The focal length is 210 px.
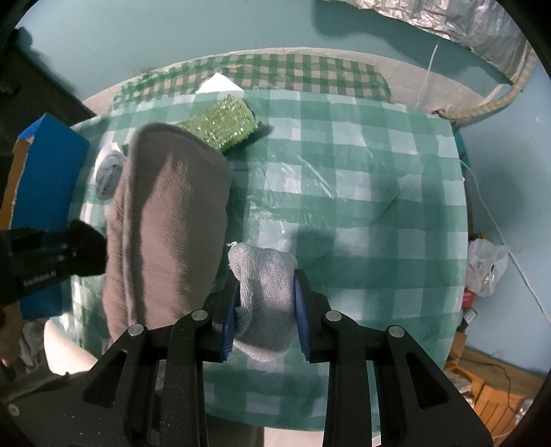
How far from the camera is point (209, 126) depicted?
8.17 inches

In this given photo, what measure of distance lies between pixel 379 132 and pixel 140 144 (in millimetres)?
231

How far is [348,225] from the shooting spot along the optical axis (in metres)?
0.186

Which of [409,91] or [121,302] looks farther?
[409,91]

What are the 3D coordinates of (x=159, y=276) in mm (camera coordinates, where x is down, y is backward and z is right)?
(37, -129, -74)

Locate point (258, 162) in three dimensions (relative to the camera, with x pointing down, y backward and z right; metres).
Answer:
(-0.061, -0.207, -0.009)

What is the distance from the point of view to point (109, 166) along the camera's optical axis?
6.94 inches

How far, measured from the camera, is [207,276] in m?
0.158

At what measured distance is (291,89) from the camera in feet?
1.989

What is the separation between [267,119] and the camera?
21.6 centimetres

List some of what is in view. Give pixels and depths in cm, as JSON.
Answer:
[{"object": "grey knitted cloth", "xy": [266, 309], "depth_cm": 10.4}]

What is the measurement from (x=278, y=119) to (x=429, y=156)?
182 mm

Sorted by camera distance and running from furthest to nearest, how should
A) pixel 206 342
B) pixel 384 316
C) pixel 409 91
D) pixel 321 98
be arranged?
pixel 409 91 > pixel 321 98 > pixel 384 316 > pixel 206 342

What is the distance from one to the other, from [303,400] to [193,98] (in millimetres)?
381

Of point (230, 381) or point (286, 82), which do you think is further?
point (286, 82)

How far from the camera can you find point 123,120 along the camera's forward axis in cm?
24.5

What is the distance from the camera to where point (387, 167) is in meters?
0.192

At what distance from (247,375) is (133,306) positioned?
0.423 ft
